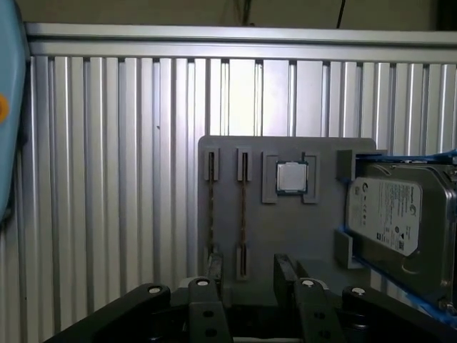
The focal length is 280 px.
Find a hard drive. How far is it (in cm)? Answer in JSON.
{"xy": [395, 221], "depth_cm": 23.5}
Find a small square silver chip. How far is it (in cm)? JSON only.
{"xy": [291, 176], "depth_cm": 31.3}
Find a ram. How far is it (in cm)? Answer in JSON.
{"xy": [243, 214], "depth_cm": 32.3}
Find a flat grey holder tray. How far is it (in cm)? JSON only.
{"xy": [285, 236], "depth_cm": 32.8}
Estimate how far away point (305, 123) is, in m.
0.329
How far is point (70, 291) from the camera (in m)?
0.335
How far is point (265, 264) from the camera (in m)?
0.329
